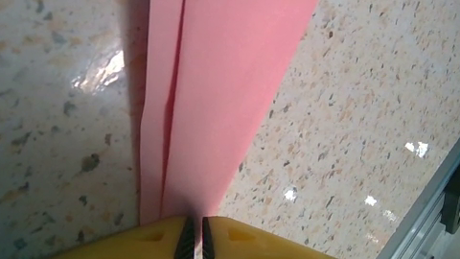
[request] How far apart are the fingertips and the paper plane at 256,11?
[reply] approximately 56 millimeters
[request] By how much should the gripper move forward to bring its tips level with the aluminium rail at 438,203?
[reply] approximately 151 millimeters
[request] Is the aluminium rail at 438,203 right of the gripper or left of it?
[reply] right
